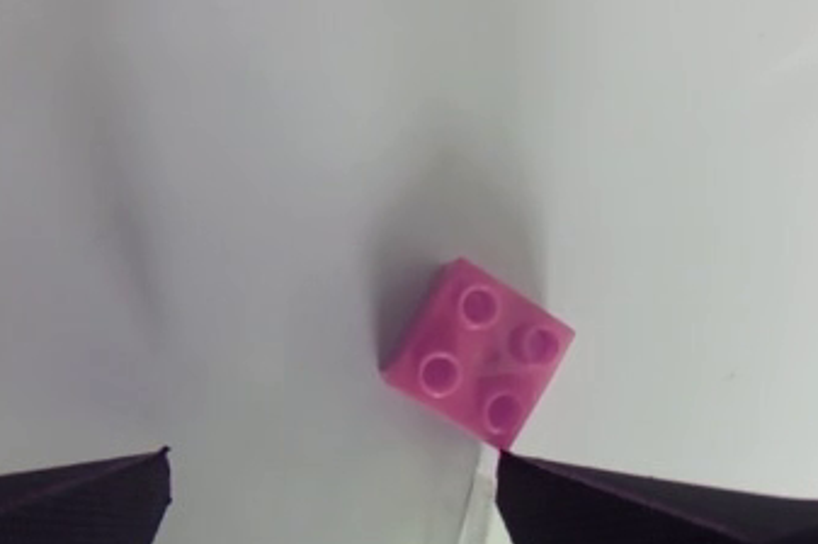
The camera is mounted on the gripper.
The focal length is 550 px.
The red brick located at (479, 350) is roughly 32 millimeters across.
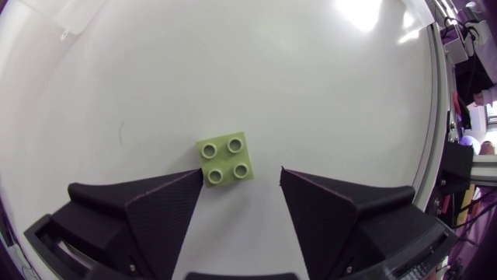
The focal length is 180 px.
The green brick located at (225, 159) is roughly 32 millimeters across.
